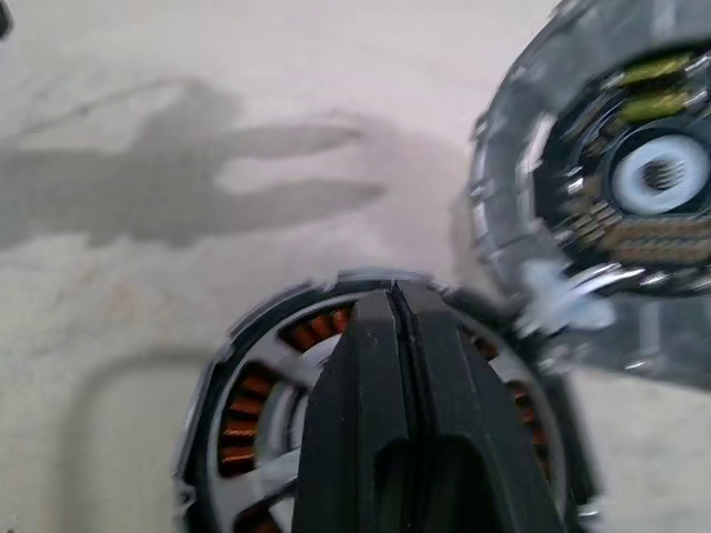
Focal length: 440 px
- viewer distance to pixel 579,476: 10.7 centimetres
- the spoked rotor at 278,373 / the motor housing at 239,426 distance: 1.6 centimetres
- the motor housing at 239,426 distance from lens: 11.0 centimetres
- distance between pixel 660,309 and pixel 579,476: 4.5 centimetres
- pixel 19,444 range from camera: 12.4 centimetres
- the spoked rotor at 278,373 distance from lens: 11.6 centimetres
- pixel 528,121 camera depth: 11.3 centimetres
